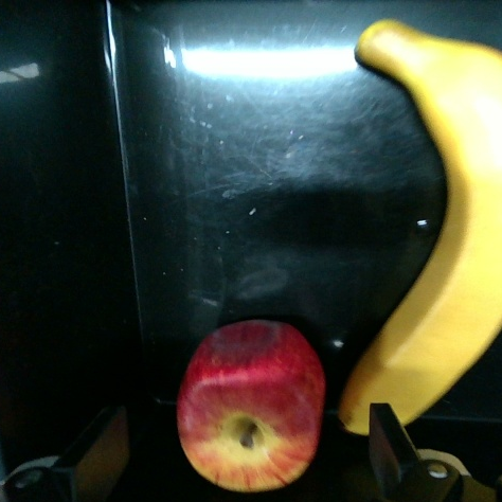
Identify the one nearer the gripper fingertips: the banana at (474, 244) or the apple at (250, 402). the apple
